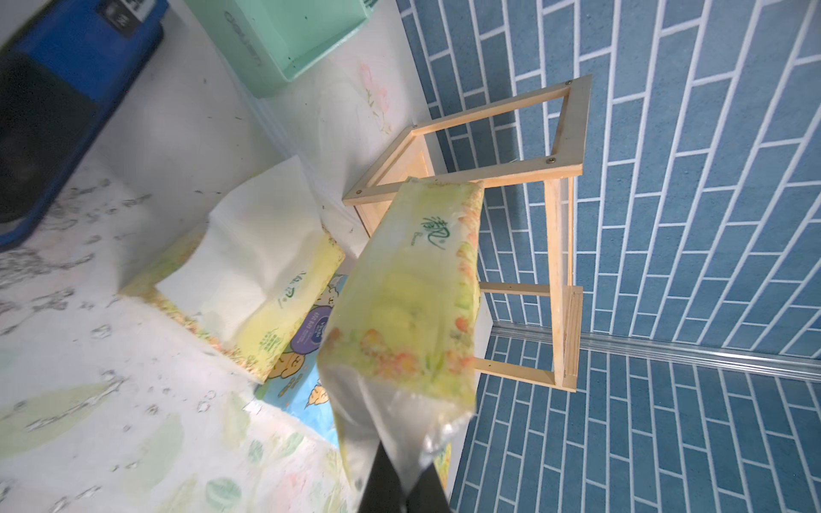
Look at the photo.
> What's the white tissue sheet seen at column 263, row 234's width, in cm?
Approximately 6.9 centimeters.
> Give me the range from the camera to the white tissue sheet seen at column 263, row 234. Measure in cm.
I'd say 20.2 centimeters.
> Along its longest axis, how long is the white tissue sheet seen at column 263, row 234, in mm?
Probably 109 millimeters.
